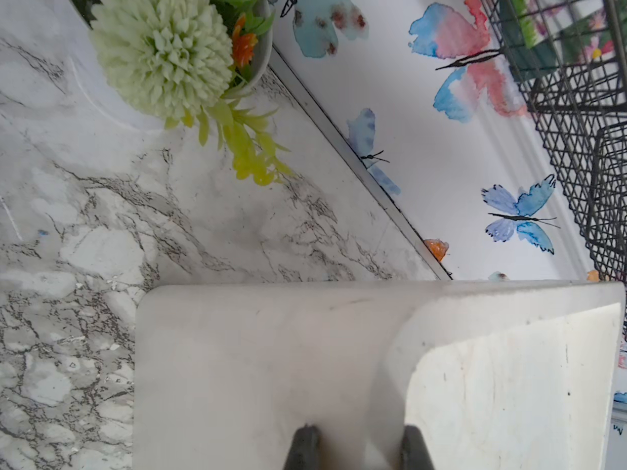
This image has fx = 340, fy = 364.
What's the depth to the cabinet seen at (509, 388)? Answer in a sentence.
The distance from the camera to the cabinet seen at (509, 388) is 22.1 centimetres.
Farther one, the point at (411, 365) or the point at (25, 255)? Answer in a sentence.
Depth comparison of the point at (411, 365) and the point at (25, 255): the farther is the point at (25, 255).
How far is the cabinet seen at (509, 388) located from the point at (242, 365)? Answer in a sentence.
The cabinet seen at (509, 388) and the point at (242, 365) are 19.2 centimetres apart.
